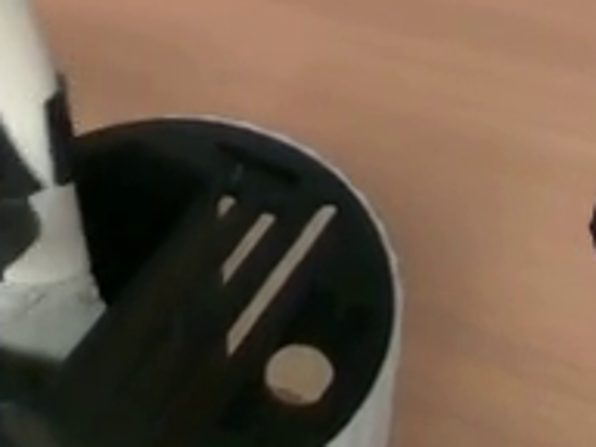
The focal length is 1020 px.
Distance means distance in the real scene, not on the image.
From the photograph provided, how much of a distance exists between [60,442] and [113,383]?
2.4 cm

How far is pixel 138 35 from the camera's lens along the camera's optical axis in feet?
2.364

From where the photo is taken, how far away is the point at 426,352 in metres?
0.546

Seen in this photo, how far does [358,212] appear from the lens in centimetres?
34.5

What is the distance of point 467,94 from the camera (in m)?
0.681

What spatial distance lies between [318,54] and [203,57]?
8.0 centimetres

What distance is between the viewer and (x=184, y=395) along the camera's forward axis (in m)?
0.301

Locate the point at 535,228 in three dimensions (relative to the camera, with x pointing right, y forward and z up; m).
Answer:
(0.133, 0.606, -0.002)

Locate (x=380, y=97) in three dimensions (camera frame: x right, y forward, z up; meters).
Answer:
(0.051, 0.685, 0.084)

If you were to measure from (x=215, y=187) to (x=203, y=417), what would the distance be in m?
0.086

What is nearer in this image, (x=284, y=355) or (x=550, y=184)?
(x=284, y=355)

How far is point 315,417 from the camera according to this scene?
0.305 meters

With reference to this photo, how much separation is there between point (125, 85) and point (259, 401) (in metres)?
0.425

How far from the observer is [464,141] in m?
0.653

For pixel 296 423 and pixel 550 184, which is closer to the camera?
pixel 296 423

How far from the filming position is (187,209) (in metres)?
0.346

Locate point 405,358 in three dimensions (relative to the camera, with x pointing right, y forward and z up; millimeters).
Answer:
(53, 543, -70)

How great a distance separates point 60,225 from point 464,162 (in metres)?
0.382

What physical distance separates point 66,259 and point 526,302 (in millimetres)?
327

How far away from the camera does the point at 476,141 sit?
0.653 metres
